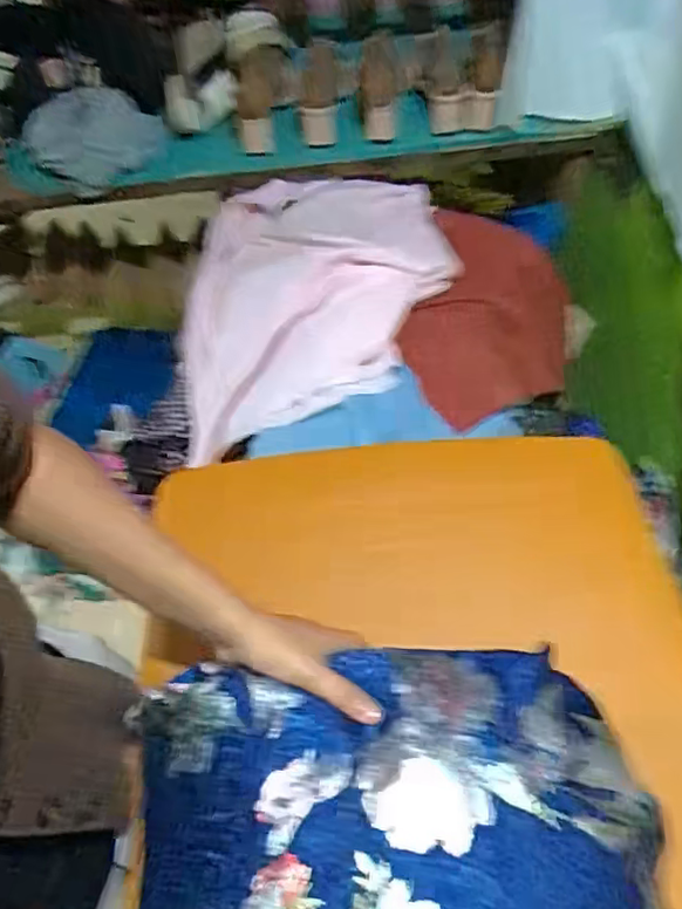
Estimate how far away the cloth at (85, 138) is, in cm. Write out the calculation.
Endpoints: (20, 138), (166, 138)
Actual size ≈ 24.0 cm
Apparent size = 166 - 20 = 146 px
Focal length ≈ 680 px
Distance = focal length × actual size / apparent size = 680 × 24.0 / 146 = 111.8 cm
